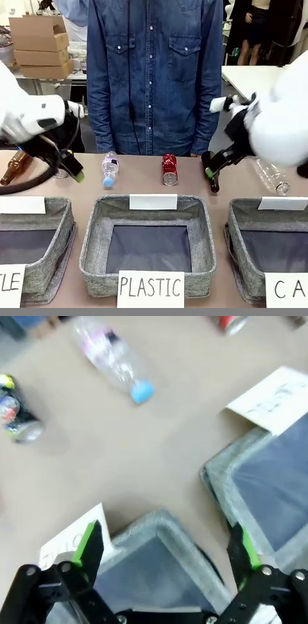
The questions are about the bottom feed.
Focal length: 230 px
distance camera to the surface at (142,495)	13.5 in
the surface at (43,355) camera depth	13.4 in
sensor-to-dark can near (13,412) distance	11.5 in
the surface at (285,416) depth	9.7 in
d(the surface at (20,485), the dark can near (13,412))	4.7 in
